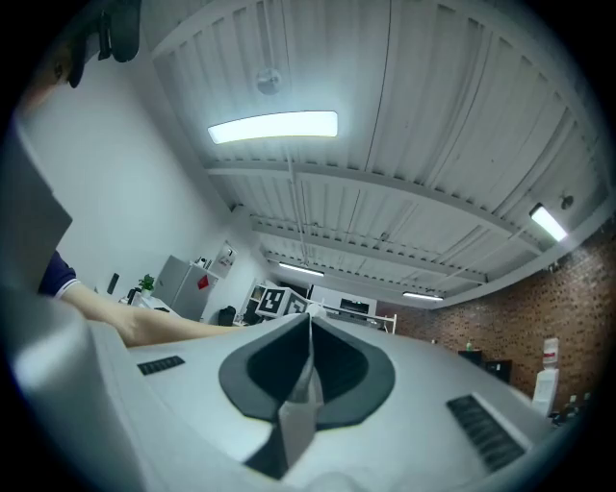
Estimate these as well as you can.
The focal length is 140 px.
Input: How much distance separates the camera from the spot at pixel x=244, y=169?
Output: about 1.5 m
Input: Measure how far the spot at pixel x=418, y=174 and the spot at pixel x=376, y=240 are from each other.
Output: about 1.3 m
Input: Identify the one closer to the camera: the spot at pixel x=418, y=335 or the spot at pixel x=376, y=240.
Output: the spot at pixel x=376, y=240
